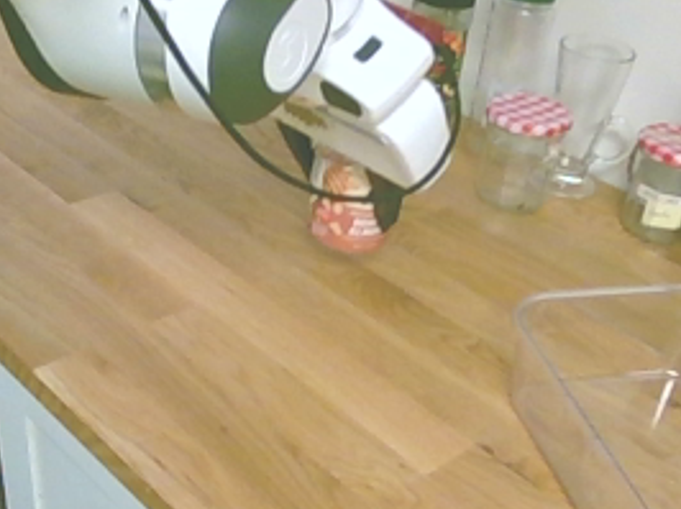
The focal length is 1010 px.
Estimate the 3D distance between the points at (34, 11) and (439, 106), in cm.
26.2
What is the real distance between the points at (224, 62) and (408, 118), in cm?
16.5
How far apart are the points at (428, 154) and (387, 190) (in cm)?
8.7
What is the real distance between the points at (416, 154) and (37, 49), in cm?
24.8
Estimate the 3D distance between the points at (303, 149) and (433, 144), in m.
0.15
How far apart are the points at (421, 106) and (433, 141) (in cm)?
2.9
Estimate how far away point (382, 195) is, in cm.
76.3
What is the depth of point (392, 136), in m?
0.65
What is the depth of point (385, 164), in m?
0.70
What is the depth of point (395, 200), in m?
0.79
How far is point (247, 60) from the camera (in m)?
0.53
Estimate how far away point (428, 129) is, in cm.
66.9
